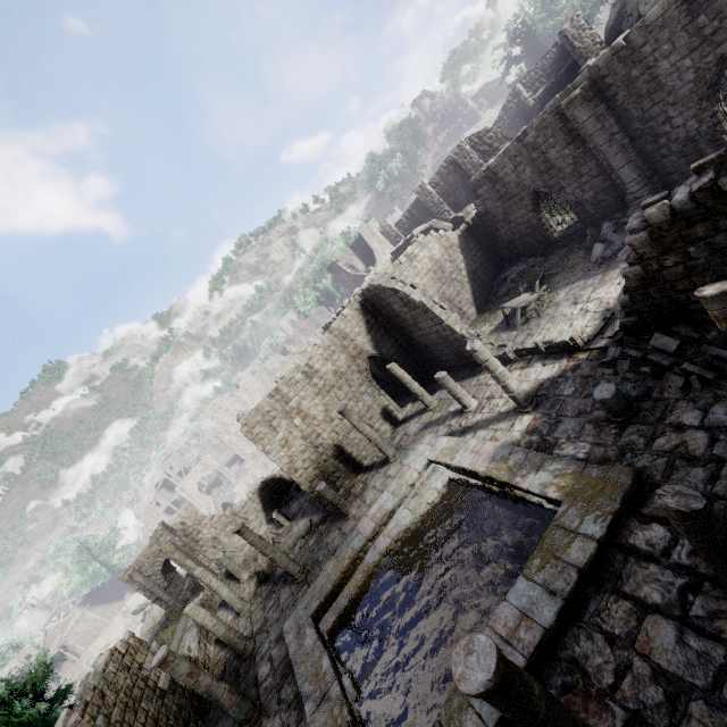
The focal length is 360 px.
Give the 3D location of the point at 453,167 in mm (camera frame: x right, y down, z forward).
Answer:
(7647, -16593, 30781)

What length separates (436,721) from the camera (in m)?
7.49

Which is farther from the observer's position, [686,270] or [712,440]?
[686,270]

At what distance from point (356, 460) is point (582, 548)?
46.6 ft

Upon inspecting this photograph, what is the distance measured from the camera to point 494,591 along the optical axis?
9320 millimetres

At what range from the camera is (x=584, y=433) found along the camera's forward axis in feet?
34.7

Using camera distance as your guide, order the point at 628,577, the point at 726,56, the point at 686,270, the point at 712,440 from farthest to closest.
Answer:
1. the point at 726,56
2. the point at 686,270
3. the point at 712,440
4. the point at 628,577

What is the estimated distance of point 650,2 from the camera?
22859 mm

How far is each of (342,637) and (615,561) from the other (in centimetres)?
932

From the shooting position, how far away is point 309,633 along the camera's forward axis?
12883 mm

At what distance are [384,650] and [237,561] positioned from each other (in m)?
16.9

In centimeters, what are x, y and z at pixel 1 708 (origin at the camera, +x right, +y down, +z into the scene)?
(-2309, 2201, 2320)

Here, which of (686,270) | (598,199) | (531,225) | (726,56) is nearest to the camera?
(686,270)

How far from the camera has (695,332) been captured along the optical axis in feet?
30.9

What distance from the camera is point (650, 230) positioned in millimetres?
8773

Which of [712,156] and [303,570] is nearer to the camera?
[712,156]

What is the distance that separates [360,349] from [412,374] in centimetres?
371

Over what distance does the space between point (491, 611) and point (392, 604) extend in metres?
3.94

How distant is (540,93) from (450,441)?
31.7 metres

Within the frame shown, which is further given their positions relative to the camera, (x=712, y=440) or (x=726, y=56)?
(x=726, y=56)

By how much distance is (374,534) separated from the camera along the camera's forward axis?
14.8 m

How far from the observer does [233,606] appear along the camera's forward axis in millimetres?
18625

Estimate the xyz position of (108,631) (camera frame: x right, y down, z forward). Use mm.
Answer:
(-39222, 41144, 55906)
